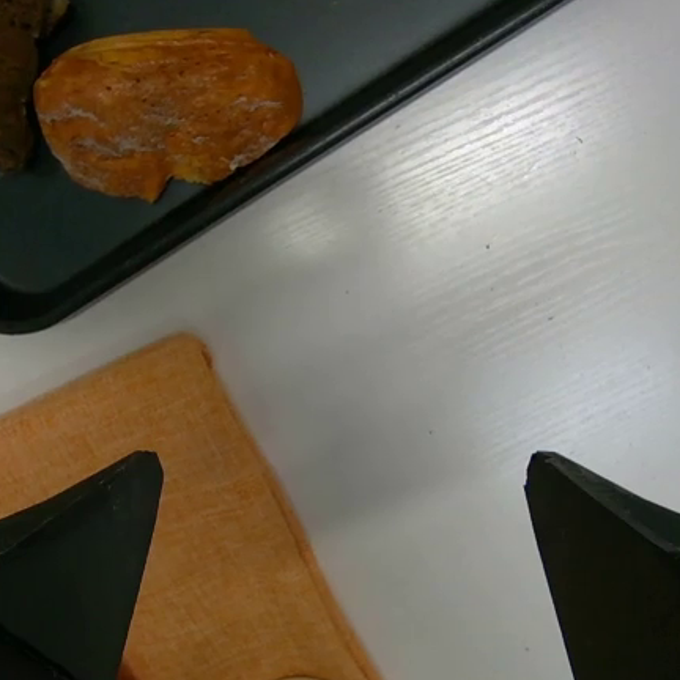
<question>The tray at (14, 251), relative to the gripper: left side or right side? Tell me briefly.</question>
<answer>For the tray, it's left.</answer>
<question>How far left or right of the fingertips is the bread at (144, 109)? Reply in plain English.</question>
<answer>74 mm to the left to line up with the bread at (144, 109).</answer>
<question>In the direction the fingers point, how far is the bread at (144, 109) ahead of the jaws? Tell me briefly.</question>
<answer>146 mm from the fingertips.</answer>
